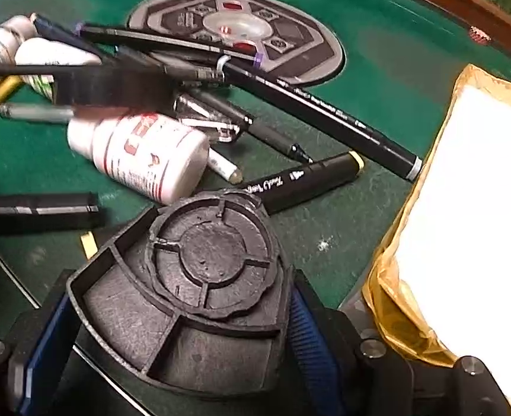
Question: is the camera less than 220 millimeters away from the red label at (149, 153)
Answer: yes

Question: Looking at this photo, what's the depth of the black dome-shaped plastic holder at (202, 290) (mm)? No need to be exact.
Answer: 101

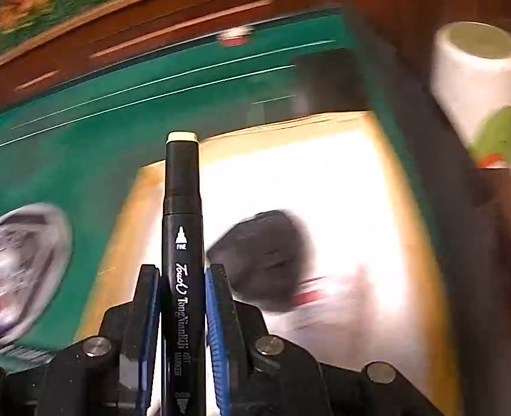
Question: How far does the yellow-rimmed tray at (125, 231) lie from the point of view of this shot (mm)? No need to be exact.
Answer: 250

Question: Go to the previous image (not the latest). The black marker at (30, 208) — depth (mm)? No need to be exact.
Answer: 134

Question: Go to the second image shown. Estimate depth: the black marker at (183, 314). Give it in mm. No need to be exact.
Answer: 107

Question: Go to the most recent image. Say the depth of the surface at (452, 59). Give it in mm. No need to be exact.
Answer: 813

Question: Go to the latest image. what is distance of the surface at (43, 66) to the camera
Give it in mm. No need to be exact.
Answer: 1172

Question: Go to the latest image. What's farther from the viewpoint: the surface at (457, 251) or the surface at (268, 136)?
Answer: surface at (268, 136)

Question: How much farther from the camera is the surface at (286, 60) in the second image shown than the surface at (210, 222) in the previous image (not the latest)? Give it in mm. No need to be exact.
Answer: 306

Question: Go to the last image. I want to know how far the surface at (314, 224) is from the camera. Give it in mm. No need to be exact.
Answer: 230

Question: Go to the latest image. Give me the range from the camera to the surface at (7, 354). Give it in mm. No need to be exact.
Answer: 234

